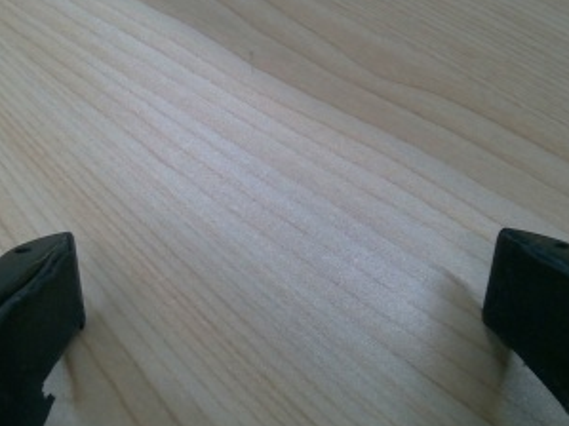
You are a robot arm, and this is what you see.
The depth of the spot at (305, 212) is 0.110 m.
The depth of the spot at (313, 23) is 0.142 m.
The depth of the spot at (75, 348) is 0.090 m.
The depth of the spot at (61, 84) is 0.123 m.
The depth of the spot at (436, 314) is 0.101 m.
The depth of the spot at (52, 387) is 0.087 m.
